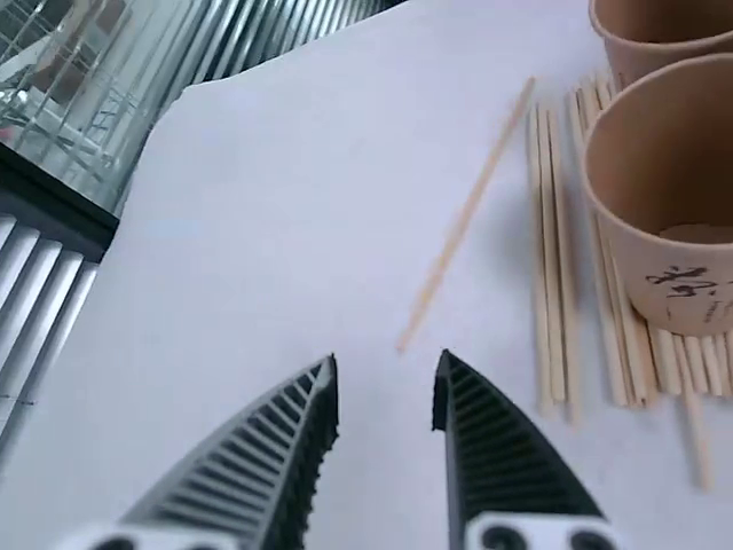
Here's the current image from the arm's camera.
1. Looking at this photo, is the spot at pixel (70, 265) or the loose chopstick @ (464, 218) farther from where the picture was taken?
The spot at pixel (70, 265).
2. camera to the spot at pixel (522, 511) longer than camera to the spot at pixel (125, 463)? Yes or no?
no
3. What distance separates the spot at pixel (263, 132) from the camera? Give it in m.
Roughly 0.422m from the viewpoint.
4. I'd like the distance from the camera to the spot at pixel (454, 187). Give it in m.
I'd say 0.316m.
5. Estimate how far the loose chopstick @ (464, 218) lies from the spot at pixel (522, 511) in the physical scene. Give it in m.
approx 0.233m
